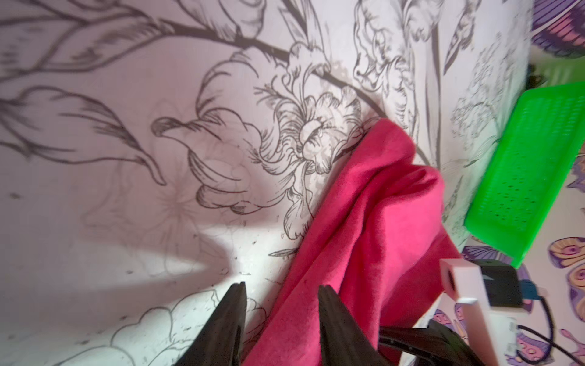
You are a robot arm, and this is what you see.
The crimson cloth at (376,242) sideways from the fingers: how far?
A. left: 0.052 m B. right: 0.052 m
B
Is the crimson cloth beyond where the jaws end up after a 0.05 m advance along their pointing direction?
A. No B. Yes
A
on the wrist cam picture how far up or down is the crimson cloth from where the fingers aim
(Unit: metres)
up: 0.007 m
